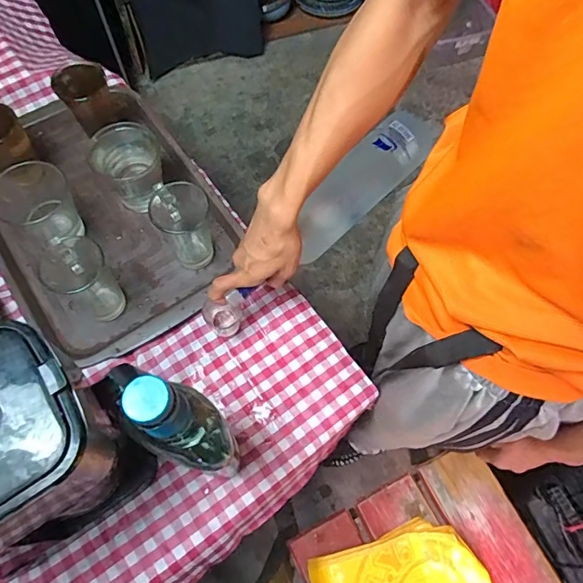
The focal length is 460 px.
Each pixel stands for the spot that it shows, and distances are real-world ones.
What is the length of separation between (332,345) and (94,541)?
355 mm

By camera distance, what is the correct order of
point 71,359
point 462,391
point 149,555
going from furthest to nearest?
point 71,359, point 149,555, point 462,391

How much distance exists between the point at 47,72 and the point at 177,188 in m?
0.387

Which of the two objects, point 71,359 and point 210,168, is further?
point 210,168

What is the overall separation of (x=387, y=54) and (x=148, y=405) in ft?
1.107

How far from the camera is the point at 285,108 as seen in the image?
1.590 meters

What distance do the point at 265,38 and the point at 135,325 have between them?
1523 millimetres

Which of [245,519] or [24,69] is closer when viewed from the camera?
[245,519]

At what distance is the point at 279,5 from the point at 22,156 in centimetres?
135.1

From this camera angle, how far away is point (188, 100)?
1614 millimetres

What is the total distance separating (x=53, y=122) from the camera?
720 mm

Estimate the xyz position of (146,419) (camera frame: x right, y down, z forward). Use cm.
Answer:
(-9.1, 7.9, 28.4)

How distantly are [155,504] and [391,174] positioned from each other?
0.477 m

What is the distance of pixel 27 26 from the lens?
81.3 cm

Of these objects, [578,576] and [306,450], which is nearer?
[306,450]

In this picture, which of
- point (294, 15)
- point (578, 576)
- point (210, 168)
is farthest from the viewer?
point (294, 15)

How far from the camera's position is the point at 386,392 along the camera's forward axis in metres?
0.581

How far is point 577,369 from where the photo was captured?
13.60 inches

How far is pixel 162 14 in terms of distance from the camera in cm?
147.9

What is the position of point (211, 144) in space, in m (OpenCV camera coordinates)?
(-0.270, -0.499, 1.551)

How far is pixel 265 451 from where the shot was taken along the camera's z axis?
21.66 inches

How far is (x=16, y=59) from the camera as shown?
0.731 meters

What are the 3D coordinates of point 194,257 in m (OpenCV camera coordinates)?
(-0.137, -0.048, 0.642)
